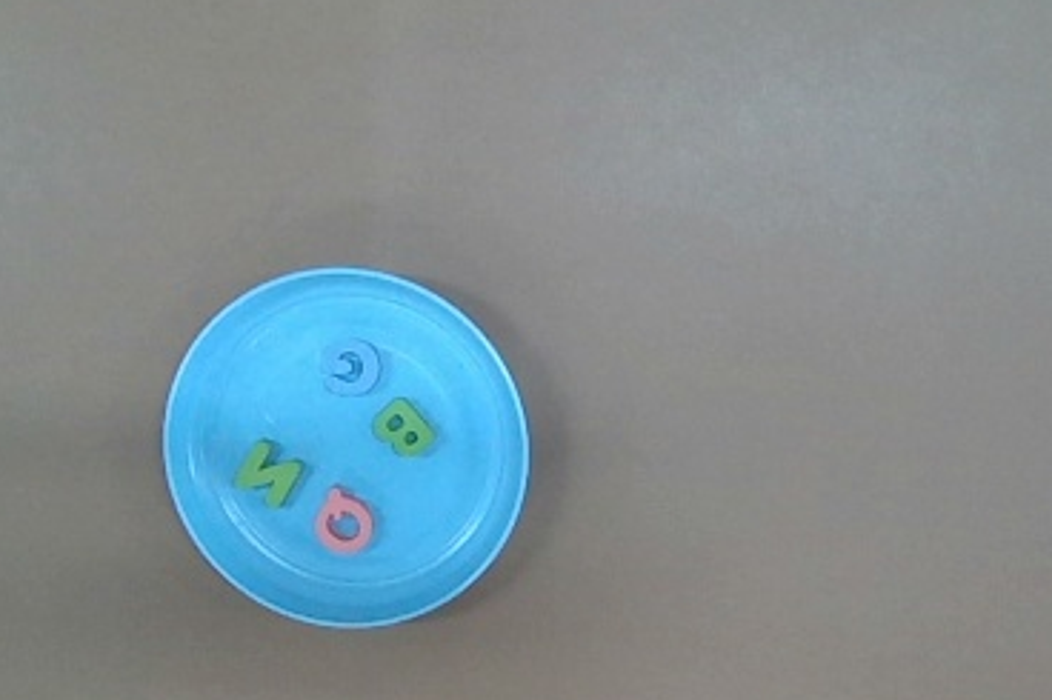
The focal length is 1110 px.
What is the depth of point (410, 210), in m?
0.598
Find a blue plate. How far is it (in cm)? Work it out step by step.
Pixel: (344, 421)
Endpoints: (164, 448), (527, 448)
Span in pixels = 527 - 164 = 363 px
Real span: about 19.7 cm
Distance from the camera = focal length * real span / span in pixels = 1110 * 19.7 / 363 = 60.2 cm
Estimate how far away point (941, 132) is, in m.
0.585
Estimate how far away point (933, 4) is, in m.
0.573
